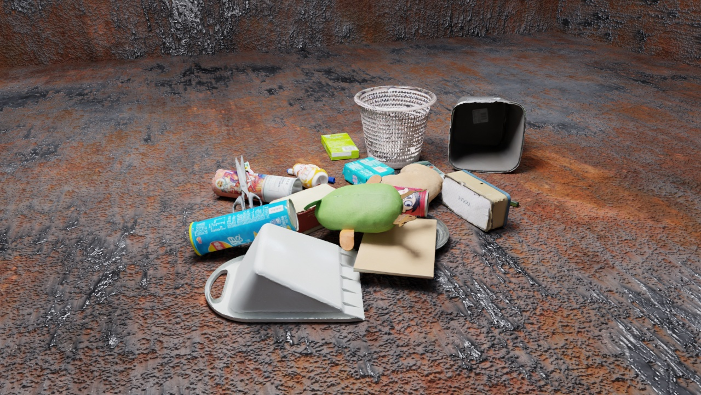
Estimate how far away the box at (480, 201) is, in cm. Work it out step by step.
Edges: (443, 182), (506, 218)
True size across the view ≈ 16.8 cm
Size in the image = √((506 - 443)² + (218 - 182)²) = 73 px
Focal length ≈ 500 px
Distance = focal length × true size / size in the image = 500 × 16.8 / 73 = 115.1 cm
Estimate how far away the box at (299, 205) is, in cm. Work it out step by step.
Edges: (270, 203), (325, 183)
True size across the view ≈ 13.3 cm
Size in the image = √((325 - 270)² + (203 - 183)²) = 59 px
Distance = focal length × true size / size in the image = 500 × 13.3 / 59 = 112.7 cm
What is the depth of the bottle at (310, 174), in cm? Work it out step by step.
Edges: (292, 173), (328, 175)
True size across the view ≈ 9.2 cm
Size in the image = √((328 - 292)² + (175 - 173)²) = 36 px
Distance = focal length × true size / size in the image = 500 × 9.2 / 36 = 127.8 cm
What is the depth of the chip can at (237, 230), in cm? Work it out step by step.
Edges: (190, 240), (296, 213)
True size across the view ≈ 22.4 cm
Size in the image = √((296 - 190)² + (240 - 213)²) = 109 px
Distance = focal length × true size / size in the image = 500 × 22.4 / 109 = 102.8 cm
